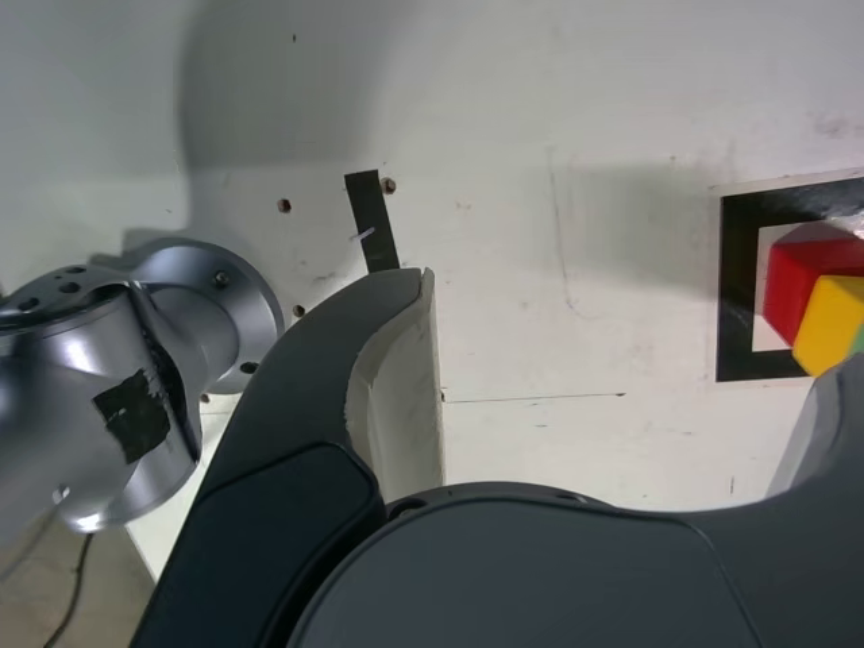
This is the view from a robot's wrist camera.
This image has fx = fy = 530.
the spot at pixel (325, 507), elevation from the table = 9 inches
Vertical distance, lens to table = 11 inches
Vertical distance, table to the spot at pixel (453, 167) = 0 inches
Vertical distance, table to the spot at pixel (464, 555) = 10 inches
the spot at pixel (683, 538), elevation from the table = 10 inches
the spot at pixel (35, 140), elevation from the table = 0 inches
